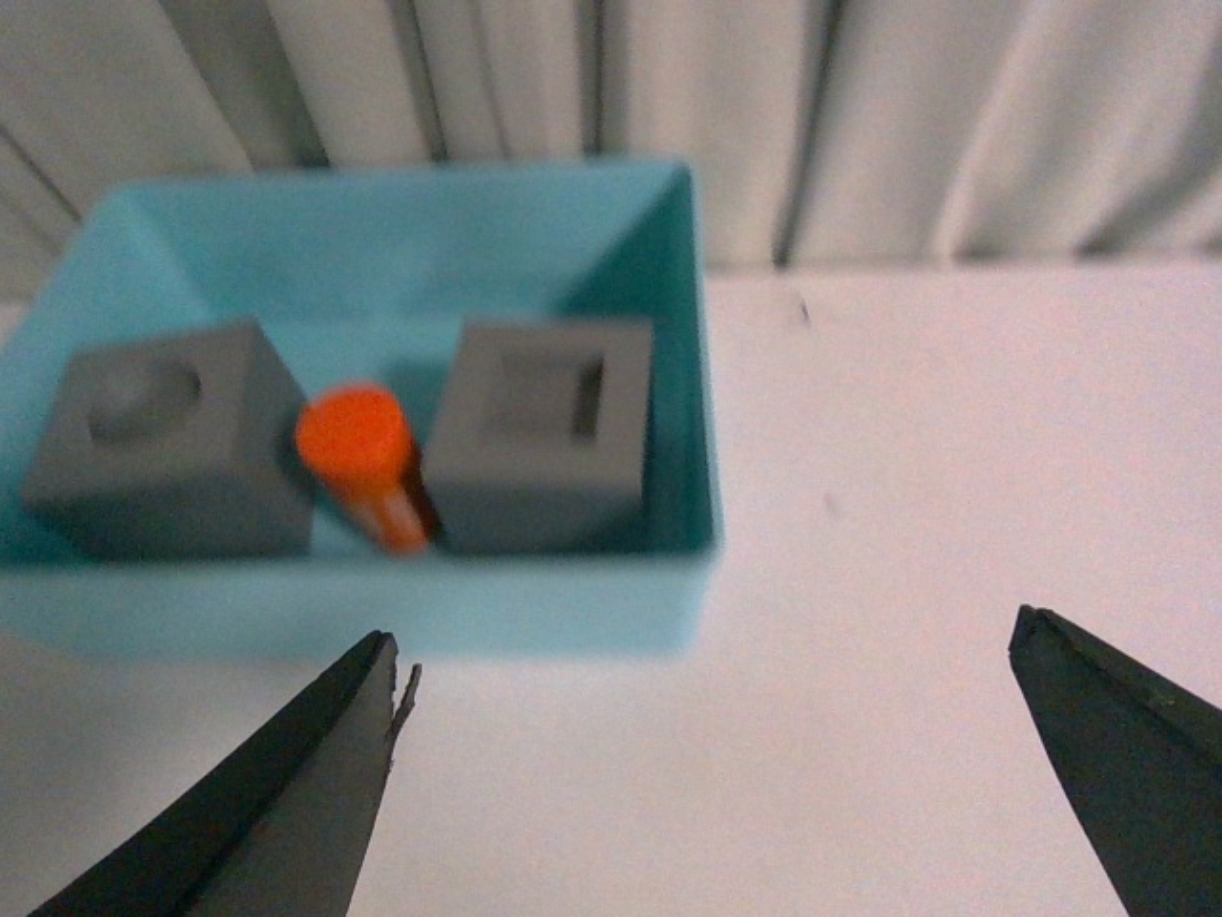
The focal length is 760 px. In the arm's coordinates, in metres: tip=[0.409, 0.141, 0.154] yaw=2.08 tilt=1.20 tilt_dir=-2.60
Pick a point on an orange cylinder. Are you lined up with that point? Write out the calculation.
Orange cylinder: at (354, 434)
Going straight down, the gripper lands at: (677, 915)
Gap right in the image ≈ -0.128 m
Gap up in the image ≈ 0.161 m
Image right, in the arm's axes = (cos(yaw), sin(yaw)) = (cos(2.08), sin(2.08)) = (-0.487, 0.873)
Image up, in the arm's axes = (-sin(yaw), cos(yaw)) = (-0.873, -0.487)
Move = gap right × image right + gap up × image up = -0.128 × (-0.487, 0.873) + 0.161 × (-0.873, -0.487) = (-0.078, -0.190) m
Target = tip + move = (0.409, 0.141) + (-0.078, -0.190) = (0.331, -0.049) m
Length of the move = √((-0.078)² + (-0.190)²) = 0.205 m
Lined up (within 0.02 m)? 0.205 ≥ 0.02, so no
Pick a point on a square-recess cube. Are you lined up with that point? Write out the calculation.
Square-recess cube: at (537, 444)
Going straight down, the gripper lands at: (677, 915)
Gap right in the image ≈ -0.050 m
Gap up in the image ≈ 0.154 m
Image right, in the arm's axes = (cos(yaw), sin(yaw)) = (cos(2.08), sin(2.08)) = (-0.487, 0.873)
Image up, in the arm's axes = (-sin(yaw), cos(yaw)) = (-0.873, -0.487)
Move = gap right × image right + gap up × image up = -0.050 × (-0.487, 0.873) + 0.154 × (-0.873, -0.487) = (-0.110, -0.119) m
Target = tip + move = (0.409, 0.141) + (-0.110, -0.119) = (0.299, 0.022) m
Length of the move = √((-0.110)² + (-0.119)²) = 0.162 m
Lined up (within 0.02 m)? 0.162 ≥ 0.02, so no
